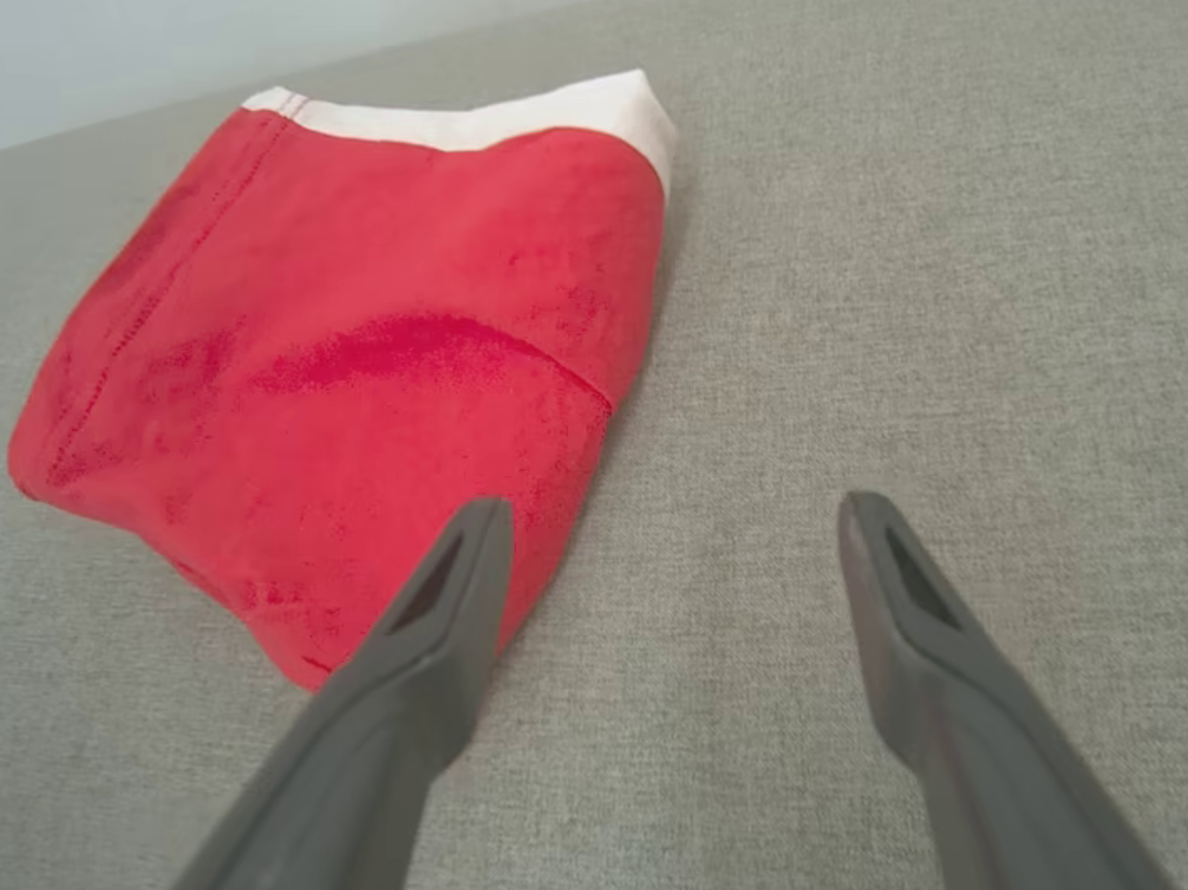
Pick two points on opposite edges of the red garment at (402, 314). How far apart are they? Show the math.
True size ≈ 16.5 cm
Endpoints: (209, 592), (559, 91)
Size in the image = √((559 - 209)² + (592 - 91)²) = 611 px
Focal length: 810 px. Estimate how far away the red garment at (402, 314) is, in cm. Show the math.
Distance from the camera = focal length × true size / size in the image = 810 × 16.5 / 611 = 21.9 cm
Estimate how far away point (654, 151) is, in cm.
23.1
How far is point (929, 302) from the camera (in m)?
0.226
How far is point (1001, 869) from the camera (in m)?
0.063
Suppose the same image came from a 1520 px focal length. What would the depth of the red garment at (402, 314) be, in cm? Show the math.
Distance from the camera = focal length × true size / size in the image = 1520 × 16.5 / 611 = 41.0 cm
